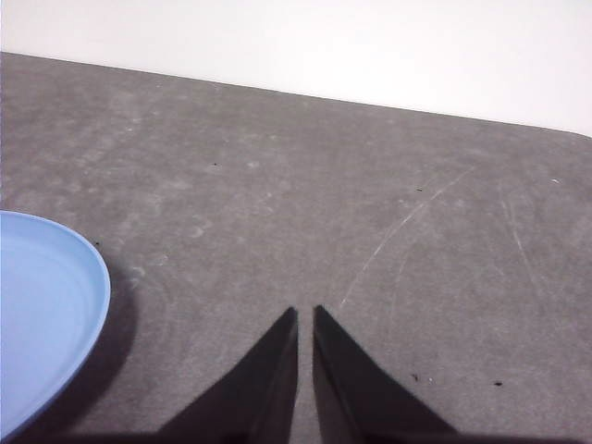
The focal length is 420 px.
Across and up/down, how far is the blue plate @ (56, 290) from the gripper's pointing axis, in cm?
15.6 centimetres left and 6.5 centimetres down

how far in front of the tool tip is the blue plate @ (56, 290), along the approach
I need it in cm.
roughly 12.7 centimetres

